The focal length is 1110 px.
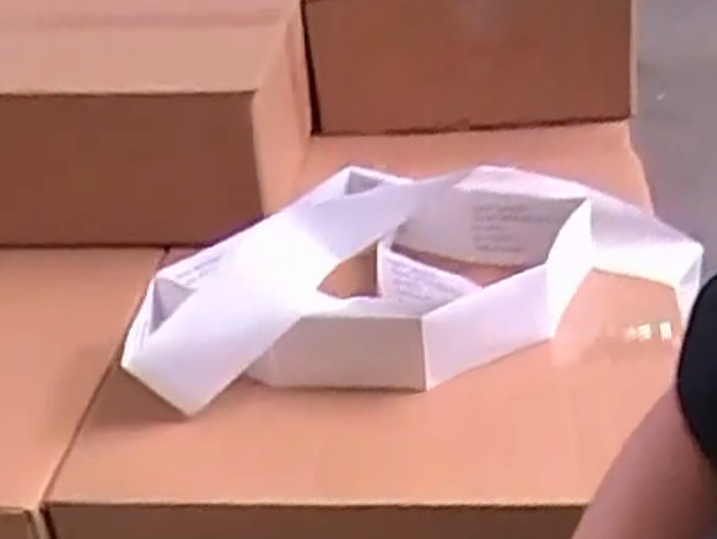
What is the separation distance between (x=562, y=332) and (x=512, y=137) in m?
0.525

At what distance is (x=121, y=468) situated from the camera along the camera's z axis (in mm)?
838

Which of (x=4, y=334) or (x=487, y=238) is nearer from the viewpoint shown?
(x=487, y=238)

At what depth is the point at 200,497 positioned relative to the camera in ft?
2.667

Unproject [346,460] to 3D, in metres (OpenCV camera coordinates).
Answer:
(-0.009, 0.142, 0.832)

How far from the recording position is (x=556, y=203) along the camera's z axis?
3.418ft

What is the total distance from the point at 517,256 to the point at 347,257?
0.196 metres

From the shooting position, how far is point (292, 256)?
0.945 metres

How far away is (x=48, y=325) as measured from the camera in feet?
3.760

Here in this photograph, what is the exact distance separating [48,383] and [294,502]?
0.471 metres

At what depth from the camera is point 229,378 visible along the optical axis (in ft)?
2.878

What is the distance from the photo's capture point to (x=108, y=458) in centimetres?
84.9

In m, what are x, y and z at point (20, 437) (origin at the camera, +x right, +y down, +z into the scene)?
(-0.360, 0.179, 1.207)

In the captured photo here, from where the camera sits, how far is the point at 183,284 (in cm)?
94.7

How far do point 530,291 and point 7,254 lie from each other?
529 millimetres

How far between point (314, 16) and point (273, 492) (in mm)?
465

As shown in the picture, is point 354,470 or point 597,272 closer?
point 354,470

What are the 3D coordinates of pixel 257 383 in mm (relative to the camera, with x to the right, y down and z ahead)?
(-79, 90, 877)

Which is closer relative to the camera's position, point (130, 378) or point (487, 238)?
point (130, 378)

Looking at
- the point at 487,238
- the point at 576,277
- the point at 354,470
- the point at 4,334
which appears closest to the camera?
the point at 354,470

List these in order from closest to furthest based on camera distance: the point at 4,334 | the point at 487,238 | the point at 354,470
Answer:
the point at 354,470 → the point at 487,238 → the point at 4,334

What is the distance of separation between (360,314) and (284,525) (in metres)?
0.170

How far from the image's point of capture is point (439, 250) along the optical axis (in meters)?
1.019
